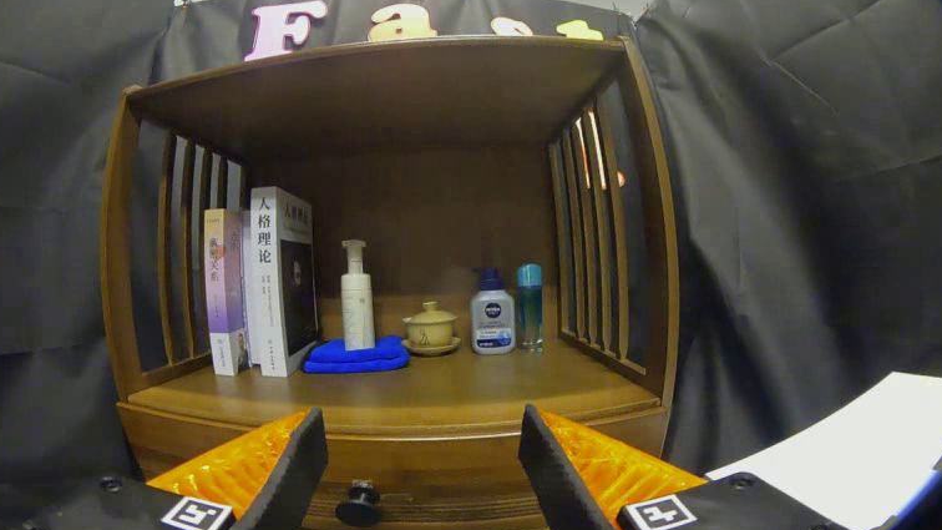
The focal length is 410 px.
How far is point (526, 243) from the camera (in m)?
0.665
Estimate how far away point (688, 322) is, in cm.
98.7
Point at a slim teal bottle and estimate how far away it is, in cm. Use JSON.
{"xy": [528, 276], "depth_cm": 56.7}
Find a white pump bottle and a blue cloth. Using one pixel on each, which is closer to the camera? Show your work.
White pump bottle: at (356, 282), depth ≈ 56.1 cm
Blue cloth: at (329, 359), depth ≈ 49.0 cm
Comparison: 49.0 < 56.1
Answer: blue cloth
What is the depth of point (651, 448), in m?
0.296
